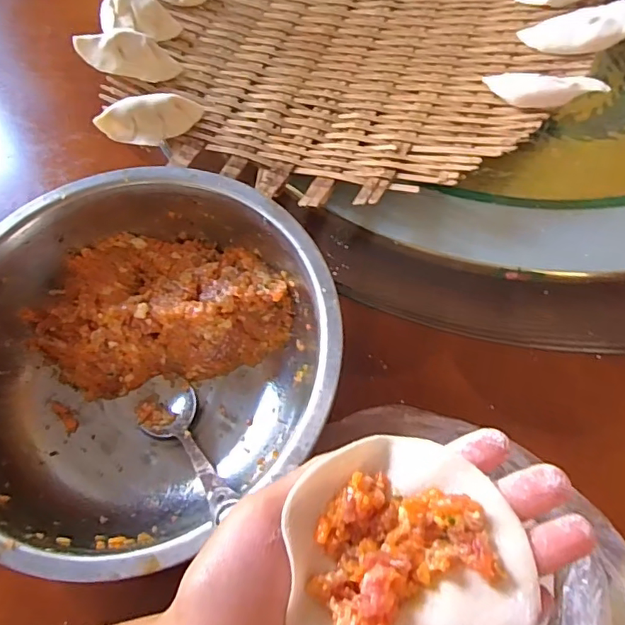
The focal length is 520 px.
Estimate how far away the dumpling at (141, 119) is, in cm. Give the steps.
Endpoints: (92, 120), (200, 119)
True span ≈ 8.0 cm
Span in pixels = √((200 − 92)² + (120 − 119)²) = 108 px
Distance from the camera = focal length × true span / span in pixels = 520 × 8.0 / 108 = 38.5 cm
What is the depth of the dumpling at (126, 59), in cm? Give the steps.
Endpoints: (72, 42), (181, 66)
True span ≈ 8.8 cm
Span in pixels = √((181 − 72)² + (66 − 42)²) = 112 px
Distance from the camera = focal length × true span / span in pixels = 520 × 8.8 / 112 = 40.9 cm
